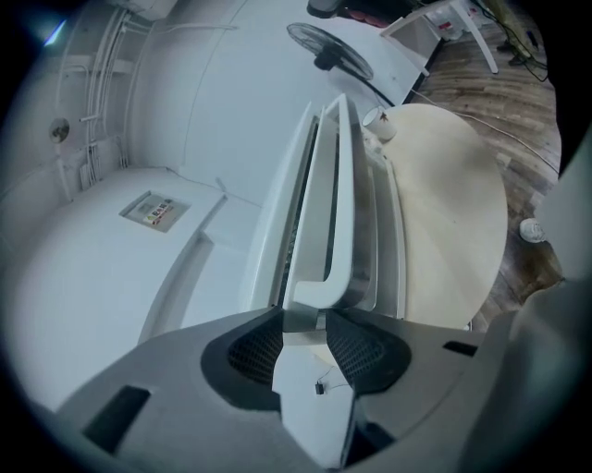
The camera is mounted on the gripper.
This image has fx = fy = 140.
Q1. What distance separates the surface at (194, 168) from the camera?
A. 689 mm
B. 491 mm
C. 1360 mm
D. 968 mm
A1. C

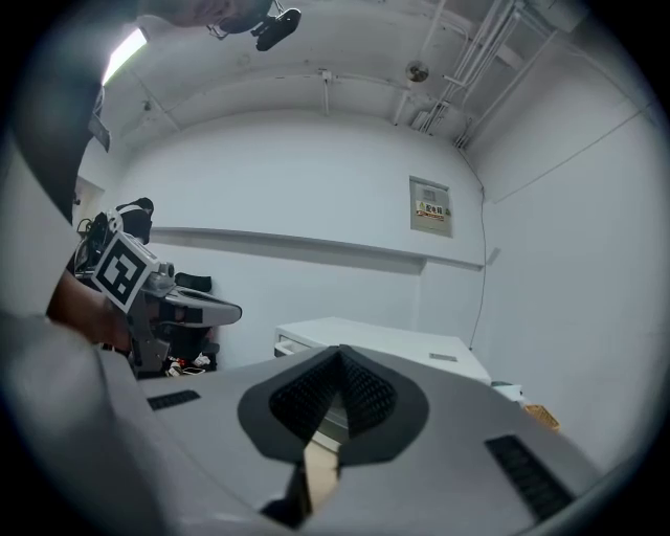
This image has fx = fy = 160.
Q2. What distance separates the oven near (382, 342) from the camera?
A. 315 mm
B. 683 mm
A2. A

